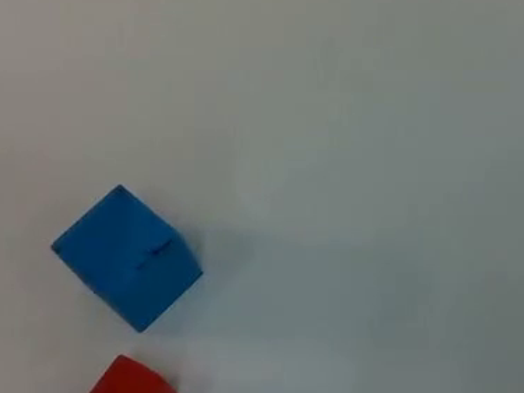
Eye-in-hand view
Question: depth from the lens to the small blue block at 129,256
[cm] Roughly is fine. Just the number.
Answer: 44

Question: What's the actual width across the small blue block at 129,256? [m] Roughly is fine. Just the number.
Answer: 0.06

